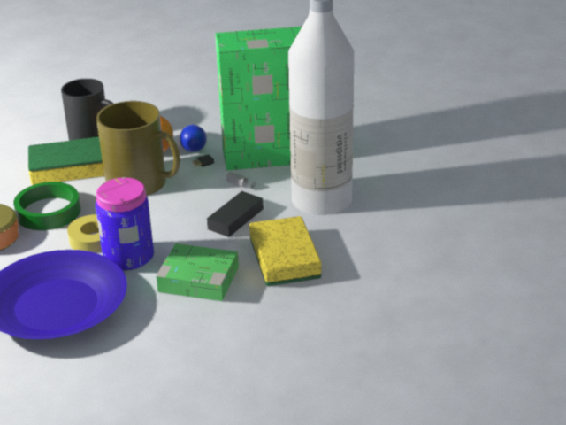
- the plug at (203, 160) vs the sponge at (285, 251) nearer: the sponge
- the block at (234, 213) camera distance: 5 ft
- the point at (89, 265) depth: 5 ft
- depth reading for the point at (306, 167): 5 ft
